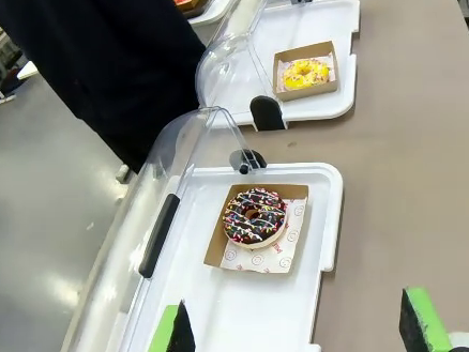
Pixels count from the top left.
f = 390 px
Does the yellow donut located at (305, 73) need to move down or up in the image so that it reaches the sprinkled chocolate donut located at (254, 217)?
down
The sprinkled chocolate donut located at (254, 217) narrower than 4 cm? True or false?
false
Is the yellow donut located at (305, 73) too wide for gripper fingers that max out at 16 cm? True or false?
false
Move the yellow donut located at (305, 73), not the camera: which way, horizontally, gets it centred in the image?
left
